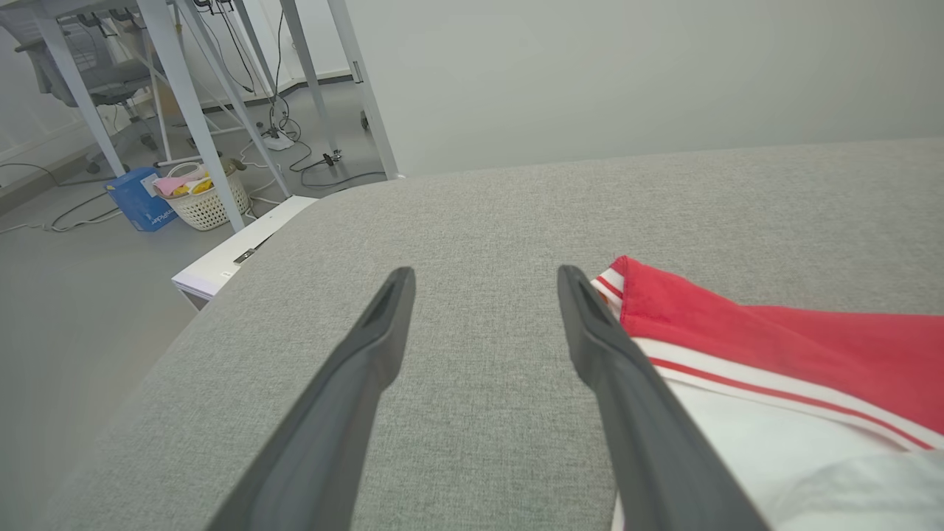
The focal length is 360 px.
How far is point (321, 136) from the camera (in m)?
1.870
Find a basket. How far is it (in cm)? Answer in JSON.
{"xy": [198, 207], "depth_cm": 121.8}
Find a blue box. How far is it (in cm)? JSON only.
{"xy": [149, 212], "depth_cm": 133.2}
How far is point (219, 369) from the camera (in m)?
0.248
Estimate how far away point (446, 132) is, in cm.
65.6
